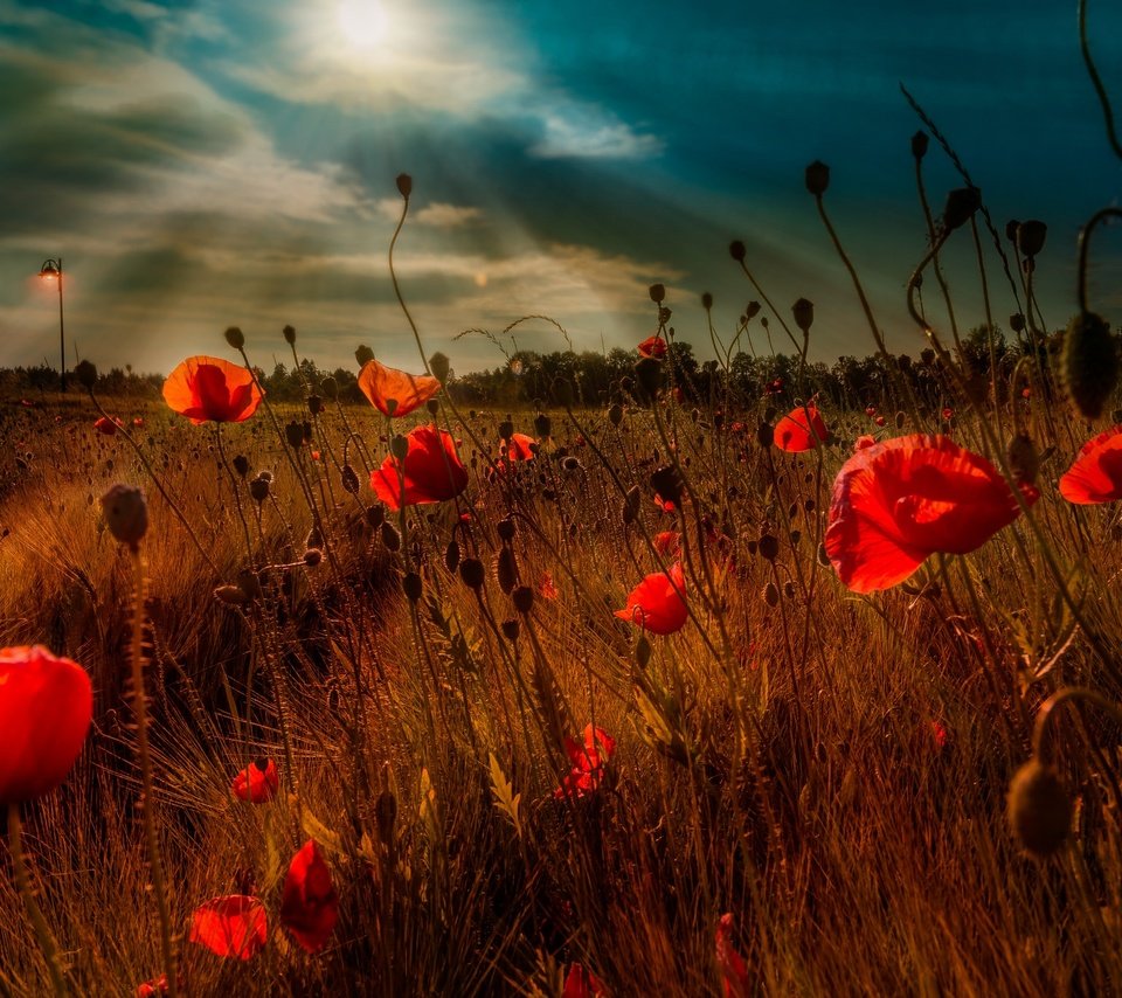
In real life, the poppy flower seen at (914, 508) is about 7.7 centimeters long.
The physical length of the poppy bud seen at (1039, 809) comes to roughly 2.5 centimeters.
From the image, the width of the poppy bud seen at (1039, 809) is estimated at 1.6 centimeters.
